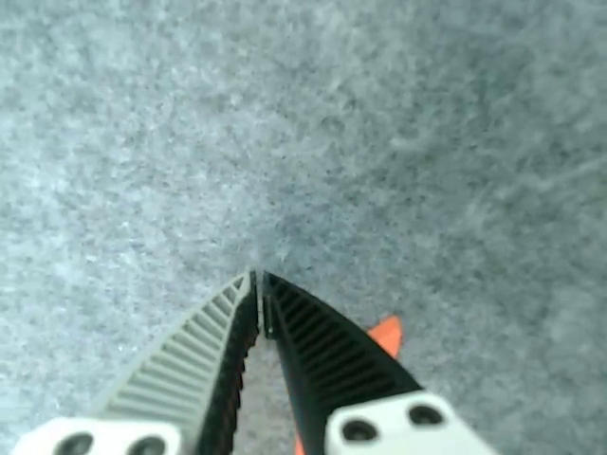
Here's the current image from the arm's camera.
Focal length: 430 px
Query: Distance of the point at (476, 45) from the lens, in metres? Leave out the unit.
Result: 0.103
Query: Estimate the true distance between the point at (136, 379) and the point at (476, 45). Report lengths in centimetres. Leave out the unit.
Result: 10.6
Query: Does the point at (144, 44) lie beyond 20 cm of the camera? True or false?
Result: false
